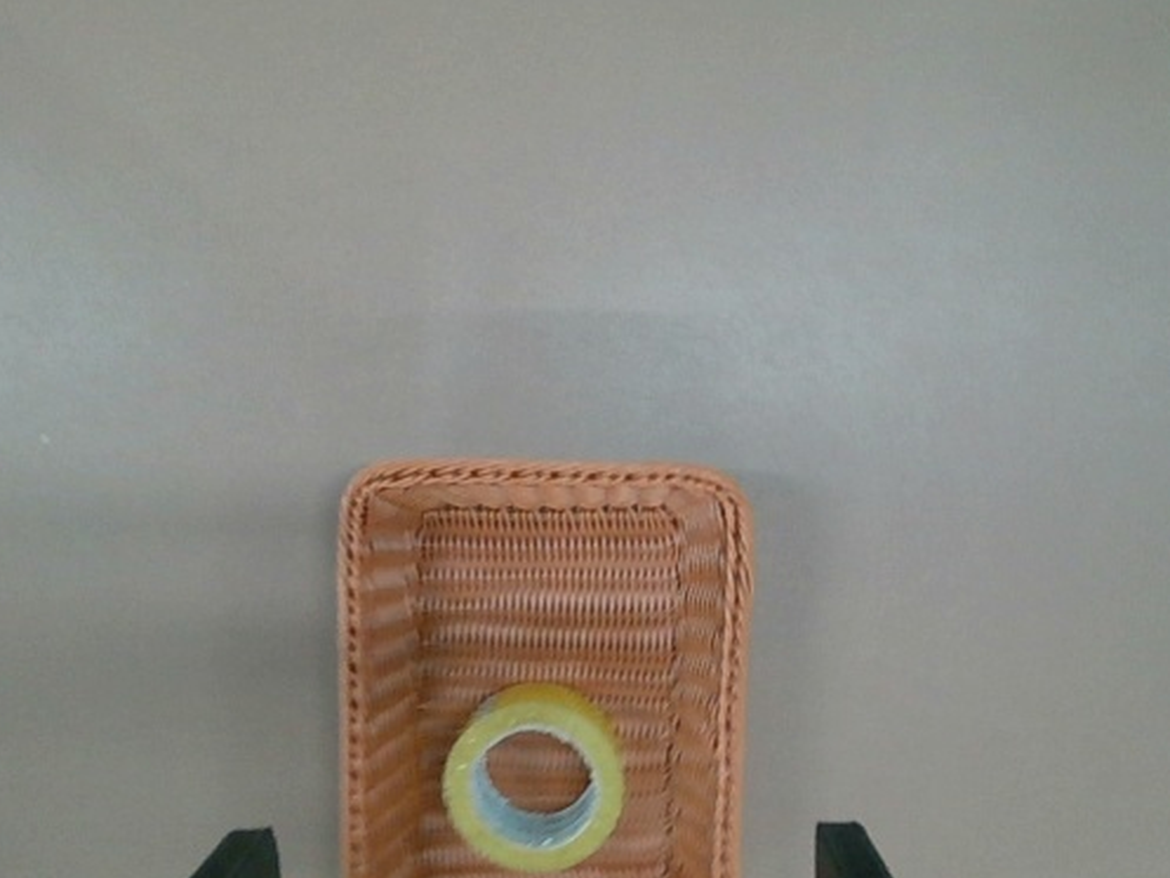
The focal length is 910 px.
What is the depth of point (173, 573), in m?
0.606
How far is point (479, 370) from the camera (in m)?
0.590
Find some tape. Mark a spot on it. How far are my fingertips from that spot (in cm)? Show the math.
Where the fingertips would meet: pixel (548, 841), depth ≈ 16.4 cm
Tape: pixel (516, 836), depth ≈ 58.8 cm
Ahead = object depth − fingertip depth = 58.8 − 16.4 = 42.4 cm
Right of the fingertips ≈ -4.8 cm
Down from the fingertips ≈ 15.2 cm
Straight-line distance = √(ahead² + right² + down²) = √(42.4² + (-4.8)² + 15.2²) = 45.3 cm
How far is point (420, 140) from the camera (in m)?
0.574
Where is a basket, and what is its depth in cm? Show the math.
Location: (490, 575)
Edges: (344, 730), (742, 730)
Size in pixels = 742 − 344 = 398 px
Real size ≈ 24.4 cm
Distance from the camera = focal length × real size ÷ size in pixels = 910 × 24.4 ÷ 398 = 55.8 cm
